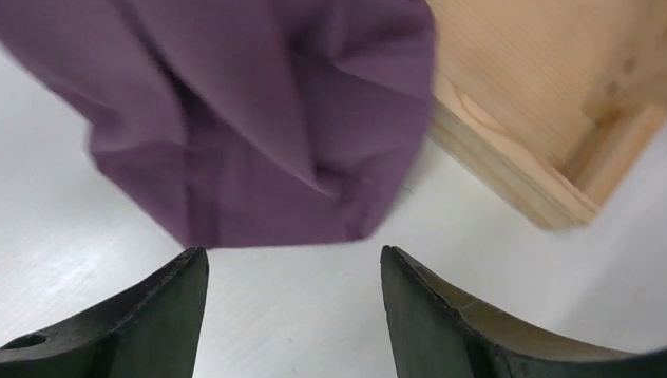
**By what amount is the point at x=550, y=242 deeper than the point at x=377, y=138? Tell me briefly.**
Around 8.6 centimeters, I think.

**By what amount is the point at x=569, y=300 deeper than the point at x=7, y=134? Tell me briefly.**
Around 5.1 centimeters, I think.

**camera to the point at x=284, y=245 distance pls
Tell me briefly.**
Somewhere near 32.2 centimeters.

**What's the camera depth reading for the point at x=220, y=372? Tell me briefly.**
I'd say 30.6 centimeters.

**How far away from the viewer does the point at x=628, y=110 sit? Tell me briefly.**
I'd estimate 33.4 centimeters.

